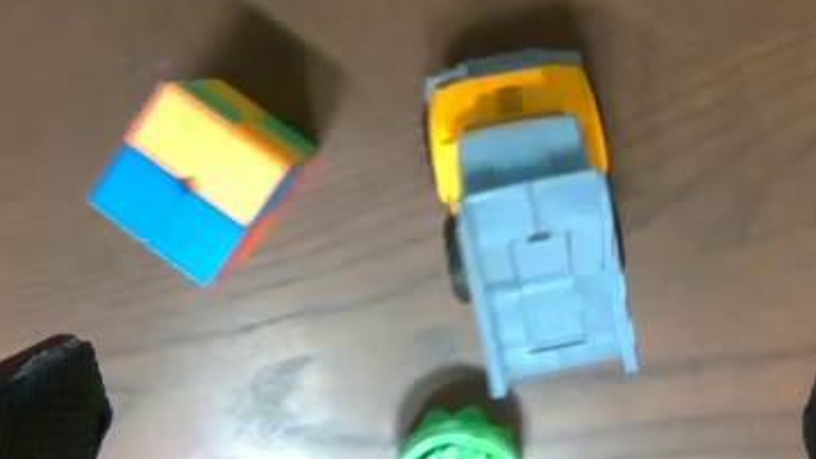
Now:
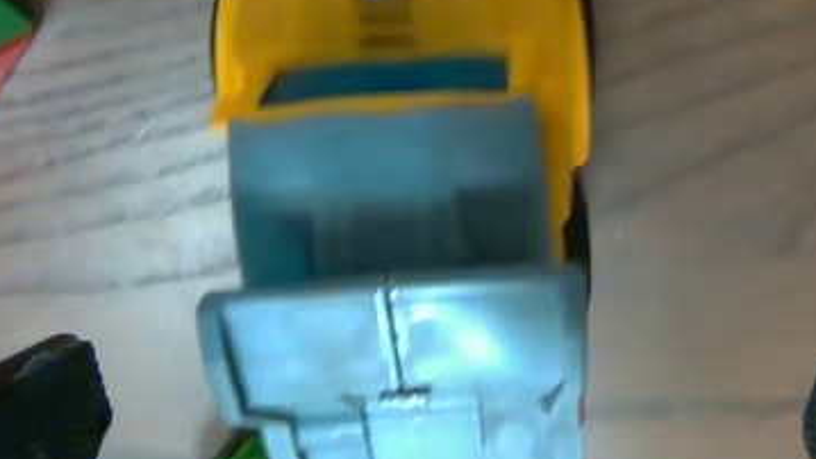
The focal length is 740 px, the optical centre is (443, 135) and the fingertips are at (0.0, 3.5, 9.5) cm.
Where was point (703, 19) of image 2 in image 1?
[662, 111]
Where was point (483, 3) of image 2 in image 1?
[550, 93]
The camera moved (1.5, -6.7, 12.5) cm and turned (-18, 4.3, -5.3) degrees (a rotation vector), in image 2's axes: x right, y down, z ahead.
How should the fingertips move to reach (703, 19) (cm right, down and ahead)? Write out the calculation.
In image 1: (662, 111)
Lens distortion: small
With the camera's turn undone = (662, 111) rotated by (18, -4.3, 5.3) degrees = (626, -110)
Parallax in y = -110 - 19 = -129 px
Pixels from centre = -110 - 135 = -245 px
Depth = (focal length · move down - pixels from centre · move ahead) / parallax = (740 · (-6.7) - (-245) · 12.5) / (-129) = (-4958 - (-3062.5)) / (-129) = -1895.5 / (-129) = 14.7 cm
Right of the camera = (x - centre x) · depth / focal length = (703 - 443) · 14.7 / 740 = 5.2 cm
Down from the camera = (y - centre y) · depth / focal length = (19 - 135) · 14.7 / 740 = -2.3 cm
From the fingertips = (right, down, depth) - fingertips = (5.2, -2.3, 14.7) - (0.0, 3.5, 9.5) = (5.2, -5.8, 5.2) cm
Between the fingers? no
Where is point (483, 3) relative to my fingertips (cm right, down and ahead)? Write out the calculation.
In image 1: (550, 93)
Lens distortion: small
With the camera's turn undone = (550, 93) rotated by (18, -4.3, 5.3) degrees = (514, -143)
Parallax in y = -143 - 3 = -146 px
Pixels from centre = -143 - 135 = -278 px
Depth = (focal length · move down - pixels from centre · move ahead) / parallax = (740 · (-6.7) - (-278) · 12.5) / (-146) = (-4958 - (-3475)) / (-146) = -1483 / (-146) = 10.2 cm
Right of the camera = (x - centre x) · depth / focal length = (483 - 443) · 10.2 / 740 = 0.6 cm
Down from the camera = (y - centre y) · depth / focal length = (3 - 135) · 10.2 / 740 = -1.8 cm
From the fingertips = (right, down, depth) - fingertips = (0.6, -1.8, 10.2) - (0.0, 3.5, 9.5) = (0.6, -5.3, 0.7) cm
Between the fingers? no
